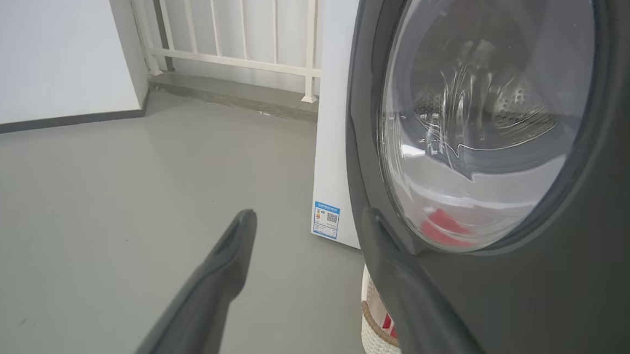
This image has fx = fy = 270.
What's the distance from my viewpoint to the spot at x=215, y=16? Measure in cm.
Looks like 129.9 centimetres.

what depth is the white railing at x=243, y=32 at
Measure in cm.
It's roughly 129.5 centimetres from the lens.

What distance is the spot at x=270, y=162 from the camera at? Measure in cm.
About 101.9 centimetres.

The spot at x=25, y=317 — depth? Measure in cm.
The camera is 49.7 centimetres from the spot at x=25, y=317.

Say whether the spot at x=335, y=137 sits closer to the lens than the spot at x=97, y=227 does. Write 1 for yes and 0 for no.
1

